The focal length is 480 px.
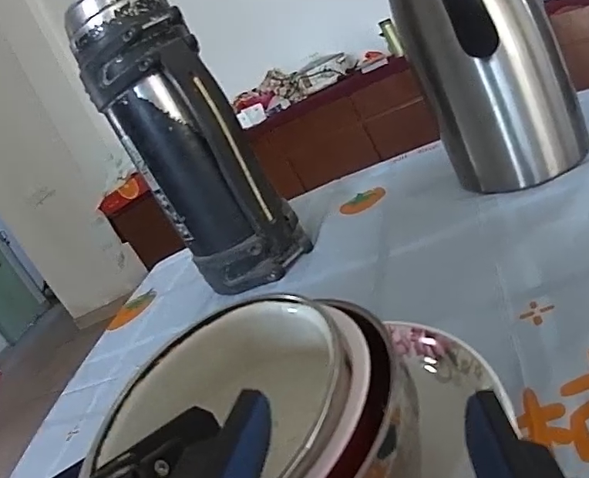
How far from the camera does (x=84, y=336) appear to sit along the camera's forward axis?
3758mm

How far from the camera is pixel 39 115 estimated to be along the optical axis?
2.950 meters

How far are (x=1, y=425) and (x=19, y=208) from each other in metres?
1.776

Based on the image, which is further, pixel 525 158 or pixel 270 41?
pixel 270 41

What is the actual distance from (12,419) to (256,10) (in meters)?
3.436

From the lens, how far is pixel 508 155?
13.58 inches

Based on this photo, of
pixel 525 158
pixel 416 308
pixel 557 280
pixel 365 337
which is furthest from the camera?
pixel 525 158

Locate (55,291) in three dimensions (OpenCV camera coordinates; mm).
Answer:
(-2145, 418, 3823)

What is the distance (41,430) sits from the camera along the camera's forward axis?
449mm

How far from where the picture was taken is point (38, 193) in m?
3.311

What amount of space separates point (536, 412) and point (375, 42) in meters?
2.347

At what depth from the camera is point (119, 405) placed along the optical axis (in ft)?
0.568

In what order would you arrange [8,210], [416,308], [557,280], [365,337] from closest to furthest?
[365,337] → [557,280] → [416,308] → [8,210]

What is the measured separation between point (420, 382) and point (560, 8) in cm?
205.0

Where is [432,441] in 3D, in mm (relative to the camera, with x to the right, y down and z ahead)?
(52, 78, 165)

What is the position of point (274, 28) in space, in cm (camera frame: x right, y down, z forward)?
(-13.2, -111.5, 234.2)

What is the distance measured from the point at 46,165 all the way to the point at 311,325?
3570 millimetres

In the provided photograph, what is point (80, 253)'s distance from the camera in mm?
3469

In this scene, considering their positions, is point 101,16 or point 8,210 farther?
point 8,210

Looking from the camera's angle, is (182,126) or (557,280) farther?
(182,126)

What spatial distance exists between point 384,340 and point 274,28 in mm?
2489

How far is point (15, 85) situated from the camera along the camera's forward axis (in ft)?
9.437

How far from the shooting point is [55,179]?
318.4 cm
